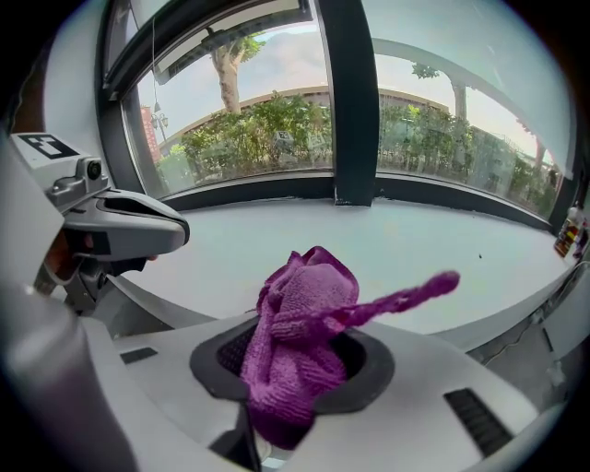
Operator: How far is point column 252, row 251 away from point column 235, row 307 (cm)? Digits only.
Robot: 8.9
Operator: Point column 393, row 208 is how far from the camera (cm)? Digits only.
Robot: 25.7
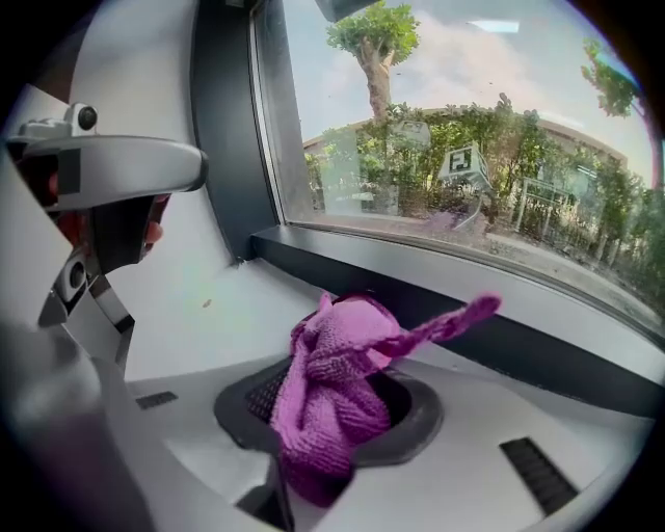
Operator: How far is point column 202, row 334 away from point column 230, row 227 (cm)? Digits only.
Robot: 19.1
Operator: Point column 202, row 334 is how far from the camera (cm)? Digits only.
Robot: 15.9
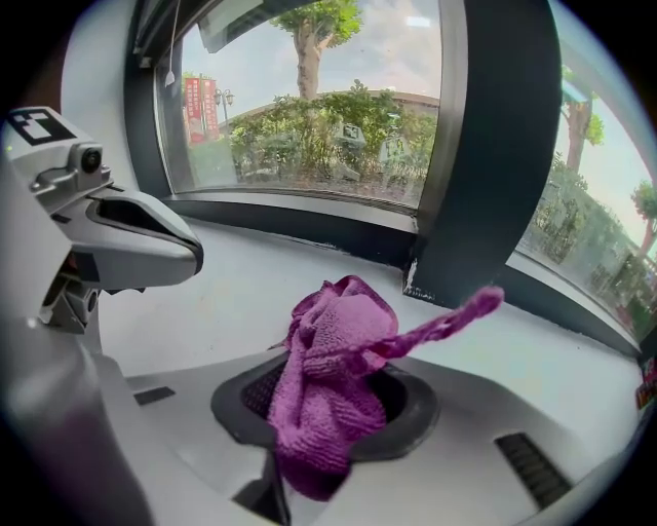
Operator: How far is point column 271, row 209 away from point column 361, row 144 (cm)? Digits only.
Robot: 18.9
Operator: Point column 332, row 148 is how far from the camera (cm)? Digits only.
Robot: 23.7
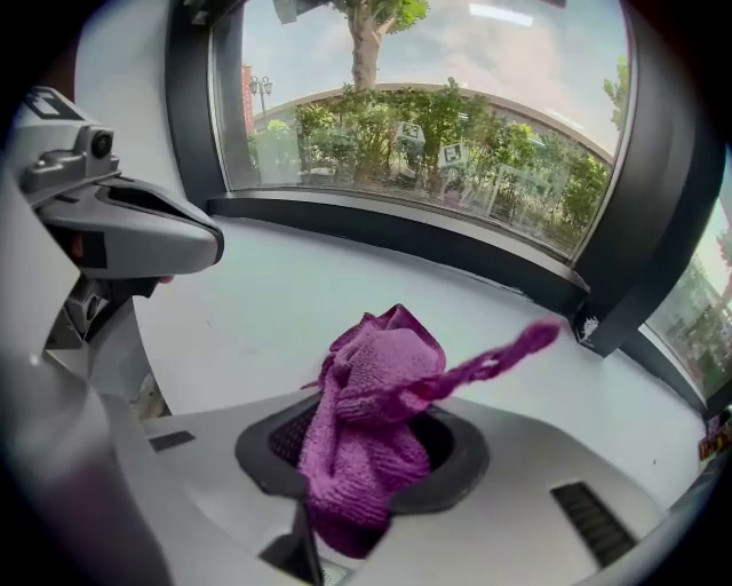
Operator: How far is point column 471, row 166 away from point column 504, row 300 (cm)? Digits only.
Robot: 20.3
Operator: Point column 519, row 324 is how far from the camera (cm)? Digits only.
Robot: 16.3
